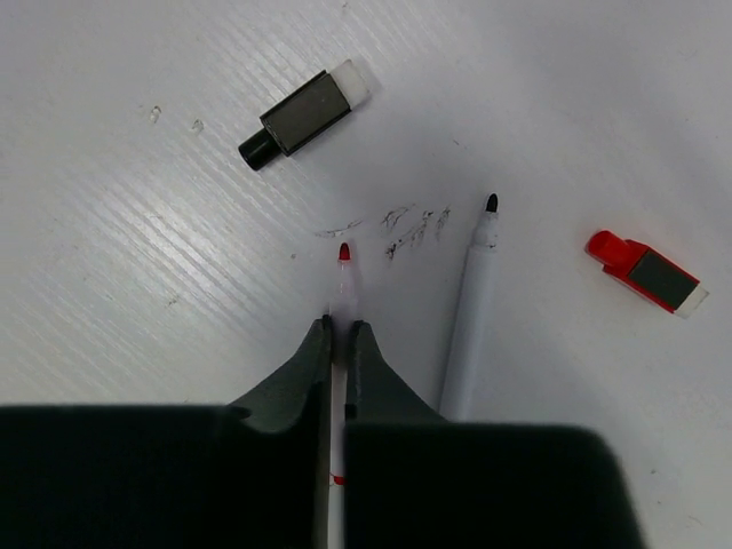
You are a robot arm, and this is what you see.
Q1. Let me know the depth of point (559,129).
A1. 13.7 cm

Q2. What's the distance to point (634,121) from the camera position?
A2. 13.7 cm

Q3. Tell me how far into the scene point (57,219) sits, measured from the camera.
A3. 13.9 cm

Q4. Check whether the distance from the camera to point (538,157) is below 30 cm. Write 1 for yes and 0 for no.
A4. 1

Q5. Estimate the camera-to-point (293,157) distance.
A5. 13.6 cm

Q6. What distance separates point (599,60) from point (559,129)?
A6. 2.2 cm

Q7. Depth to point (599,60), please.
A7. 13.2 cm

